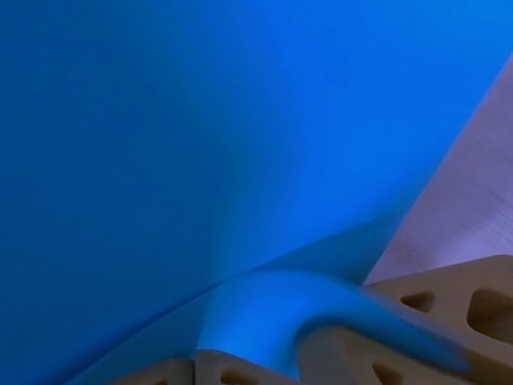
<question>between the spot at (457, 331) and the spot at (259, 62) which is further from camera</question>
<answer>I think the spot at (457, 331).</answer>
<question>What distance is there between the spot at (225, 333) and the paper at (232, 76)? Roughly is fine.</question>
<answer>Around 2 inches, point to point.</answer>
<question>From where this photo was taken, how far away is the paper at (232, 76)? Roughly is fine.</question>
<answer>2 inches or so.</answer>
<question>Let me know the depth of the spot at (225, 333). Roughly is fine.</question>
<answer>About 4 inches.</answer>
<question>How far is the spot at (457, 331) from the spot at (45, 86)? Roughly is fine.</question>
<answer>~3 inches</answer>
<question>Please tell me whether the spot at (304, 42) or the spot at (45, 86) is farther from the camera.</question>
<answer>Farther: the spot at (304, 42)</answer>
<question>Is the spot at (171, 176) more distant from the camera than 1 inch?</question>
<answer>Yep</answer>
